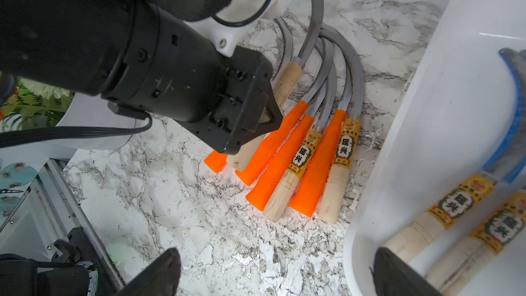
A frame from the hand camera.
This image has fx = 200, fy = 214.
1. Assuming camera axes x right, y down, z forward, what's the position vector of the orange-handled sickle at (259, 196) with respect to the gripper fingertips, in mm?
(-17, 14, 181)
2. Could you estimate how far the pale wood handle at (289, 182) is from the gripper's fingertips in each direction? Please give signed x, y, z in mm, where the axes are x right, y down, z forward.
(23, -6, 168)
